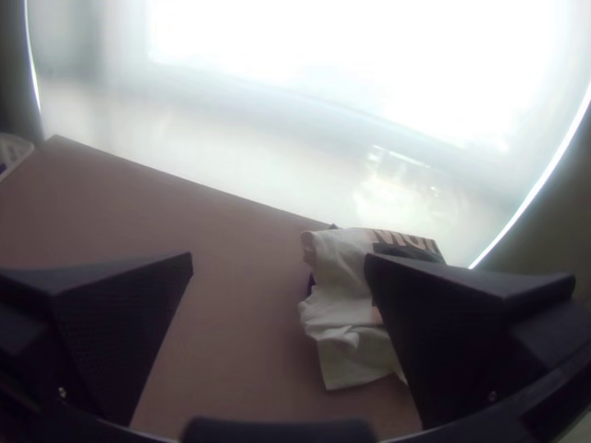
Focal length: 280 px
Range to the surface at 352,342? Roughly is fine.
Around 39 cm.
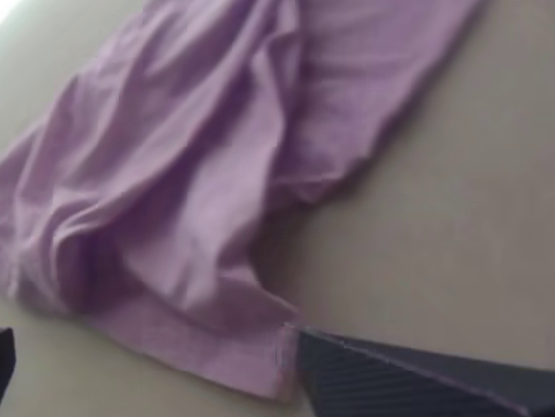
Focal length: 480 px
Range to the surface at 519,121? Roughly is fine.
Around 25 cm.
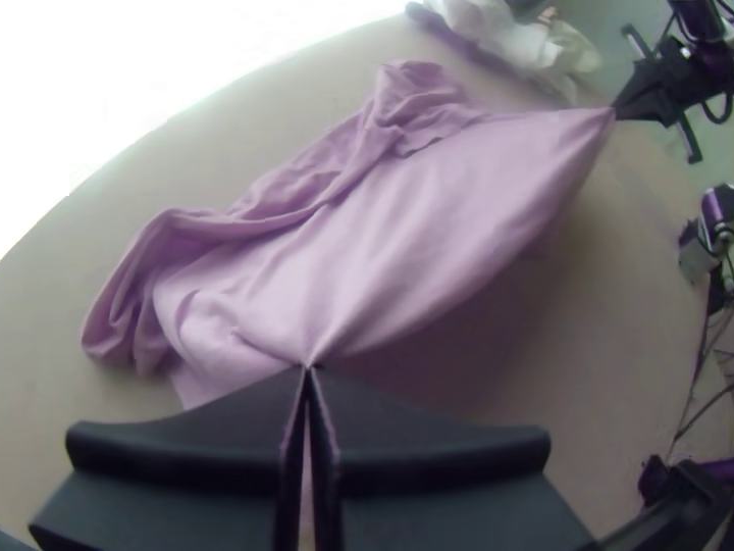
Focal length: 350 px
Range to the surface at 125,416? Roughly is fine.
Around 23 cm.
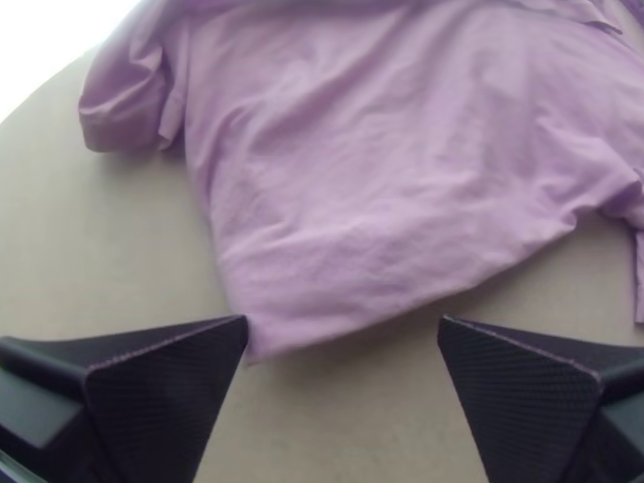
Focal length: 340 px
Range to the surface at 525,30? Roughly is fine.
Around 20 cm.
